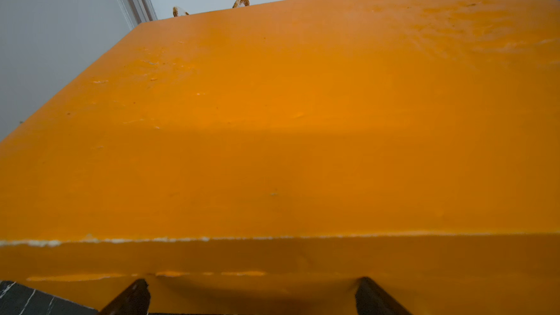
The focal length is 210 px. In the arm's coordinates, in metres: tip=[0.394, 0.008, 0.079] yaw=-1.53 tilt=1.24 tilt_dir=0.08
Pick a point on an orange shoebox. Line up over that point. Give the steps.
Orange shoebox: pixel (286, 132)
Spot straight below the gripper: (255, 290)
Offset right in the picture ≈ 0.019 m
Offset up in the picture ≈ 0.046 m
Picture right, in the arm's axes = (cos(yaw), sin(yaw)) = (cos(-1.53), sin(-1.53)) = (0.041, -0.999)
Picture up, in the arm's axes = (-sin(yaw), cos(yaw)) = (0.999, 0.041)
Move = offset right · picture right + offset up · picture up = 0.019 · (0.041, -0.999) + 0.046 · (0.999, 0.041) = (0.047, -0.017) m
New position = tip + move = (0.394, 0.008) + (0.047, -0.017) = (0.441, -0.009) m
Distance to move = √(0.047² + (-0.017)²) = 0.050 m
Lined up before moving (within 0.02 m)? 0.050 ≥ 0.02, so no
